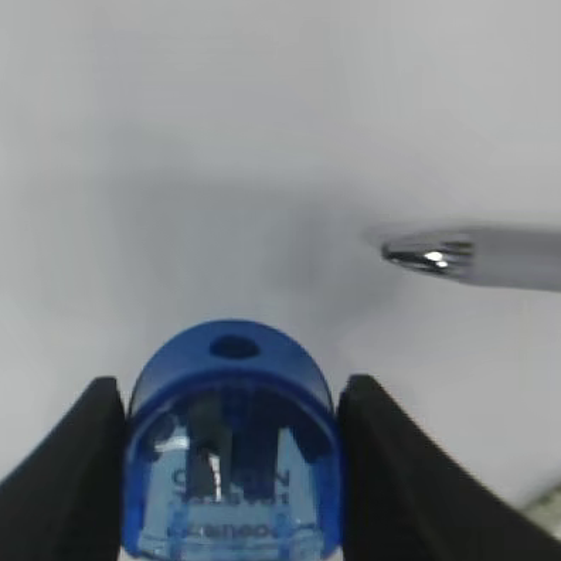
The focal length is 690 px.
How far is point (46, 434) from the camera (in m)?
0.16
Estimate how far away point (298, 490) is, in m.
0.10
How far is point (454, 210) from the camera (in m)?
0.14
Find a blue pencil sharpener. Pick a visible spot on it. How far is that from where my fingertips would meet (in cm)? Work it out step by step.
Where the fingertips would meet: pixel (228, 397), depth ≈ 12.1 cm
Blue pencil sharpener: pixel (234, 468), depth ≈ 9.8 cm
Ahead = object depth - fingertip depth = 9.8 - 12.1 = -2.3 cm
Right of the fingertips ≈ 0.1 cm
Down from the fingertips ≈ 0.5 cm
Total distance = √(ahead² + right² + down²) = √((-2.3)² + 0.1² + 0.5²) = 2.4 cm
